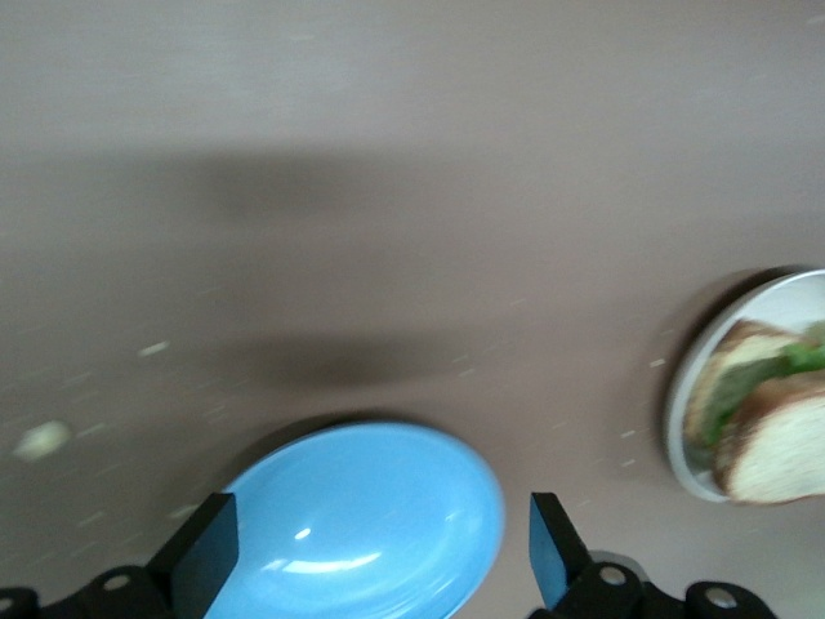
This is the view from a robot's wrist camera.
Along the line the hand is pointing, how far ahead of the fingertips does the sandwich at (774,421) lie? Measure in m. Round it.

~0.16 meters

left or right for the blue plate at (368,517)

left

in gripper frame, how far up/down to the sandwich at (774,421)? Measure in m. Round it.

down: 0.02 meters

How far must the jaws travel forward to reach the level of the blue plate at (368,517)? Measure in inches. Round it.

~6 inches

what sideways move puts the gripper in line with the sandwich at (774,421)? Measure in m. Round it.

right: 0.25 meters

